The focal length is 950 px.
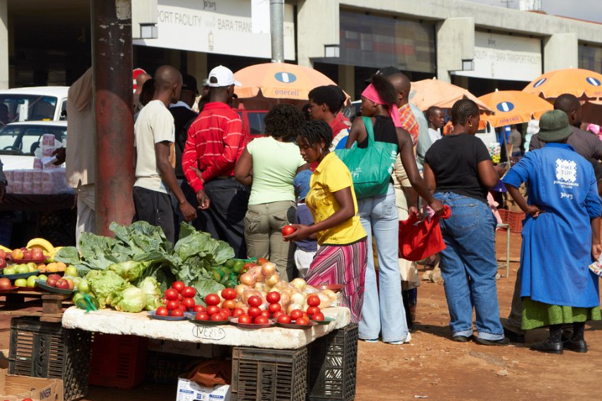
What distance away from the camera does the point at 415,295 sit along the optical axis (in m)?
8.93

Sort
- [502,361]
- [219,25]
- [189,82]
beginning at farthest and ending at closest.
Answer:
[219,25] > [189,82] > [502,361]

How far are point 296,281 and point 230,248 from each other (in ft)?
2.02

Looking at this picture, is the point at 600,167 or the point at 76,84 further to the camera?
the point at 600,167

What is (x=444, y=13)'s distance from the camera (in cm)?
3373

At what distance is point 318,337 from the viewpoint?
19.5 ft

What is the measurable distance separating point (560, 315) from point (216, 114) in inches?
130

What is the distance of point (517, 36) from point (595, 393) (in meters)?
32.9

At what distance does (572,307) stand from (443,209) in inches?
52.7

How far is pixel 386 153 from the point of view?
7431 millimetres

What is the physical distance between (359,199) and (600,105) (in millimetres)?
17180

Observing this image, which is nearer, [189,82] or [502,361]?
[502,361]

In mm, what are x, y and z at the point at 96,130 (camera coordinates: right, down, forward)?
(-1518, -520, 7032)

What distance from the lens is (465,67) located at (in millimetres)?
33949

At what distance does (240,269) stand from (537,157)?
9.22 ft

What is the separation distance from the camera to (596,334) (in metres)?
8.94

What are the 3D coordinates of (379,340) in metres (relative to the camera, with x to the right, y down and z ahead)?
(0.68, 1.20, 8.14)

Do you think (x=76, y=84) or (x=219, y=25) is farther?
(x=219, y=25)

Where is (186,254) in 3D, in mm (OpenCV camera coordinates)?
(-758, 355, 6228)

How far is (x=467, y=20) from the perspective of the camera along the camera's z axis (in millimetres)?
33478

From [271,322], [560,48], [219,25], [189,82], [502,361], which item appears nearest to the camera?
[271,322]

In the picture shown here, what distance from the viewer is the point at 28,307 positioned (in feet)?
20.6

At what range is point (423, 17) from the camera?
33.2 metres
